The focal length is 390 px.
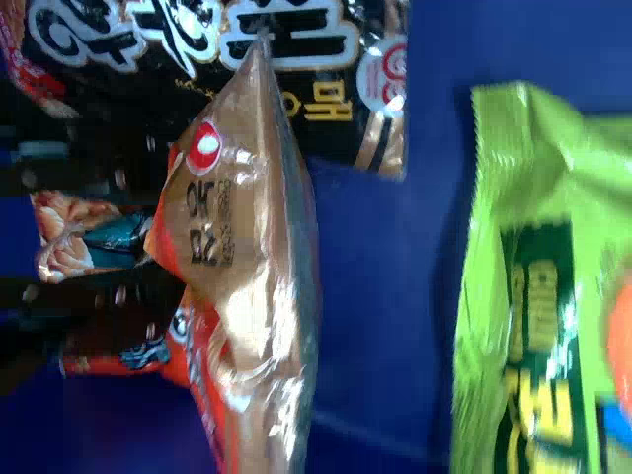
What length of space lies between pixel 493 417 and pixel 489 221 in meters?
0.07

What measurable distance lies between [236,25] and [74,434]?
0.21 m

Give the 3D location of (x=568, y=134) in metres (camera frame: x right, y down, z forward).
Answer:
(0.076, -0.031, 0.118)

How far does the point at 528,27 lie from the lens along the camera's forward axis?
5.21 inches

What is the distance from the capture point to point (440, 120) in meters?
0.15

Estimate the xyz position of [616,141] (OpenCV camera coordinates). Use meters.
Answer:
(0.087, -0.027, 0.113)

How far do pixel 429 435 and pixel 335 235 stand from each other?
0.10 m

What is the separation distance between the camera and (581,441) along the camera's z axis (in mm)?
113

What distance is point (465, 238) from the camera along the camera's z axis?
6.04 inches

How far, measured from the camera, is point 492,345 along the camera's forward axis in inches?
5.24

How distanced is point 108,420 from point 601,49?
26.8 centimetres

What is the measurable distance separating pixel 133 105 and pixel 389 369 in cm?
16.4

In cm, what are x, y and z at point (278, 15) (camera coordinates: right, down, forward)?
(-1.4, -7.4, 13.0)

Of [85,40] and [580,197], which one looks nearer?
[580,197]

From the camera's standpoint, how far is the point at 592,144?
0.376 ft

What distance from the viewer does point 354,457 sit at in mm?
179

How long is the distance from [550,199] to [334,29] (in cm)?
8.8

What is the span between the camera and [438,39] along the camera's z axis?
0.14 meters

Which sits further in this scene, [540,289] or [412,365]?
[412,365]

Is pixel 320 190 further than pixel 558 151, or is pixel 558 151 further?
pixel 320 190

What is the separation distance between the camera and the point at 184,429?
0.641ft
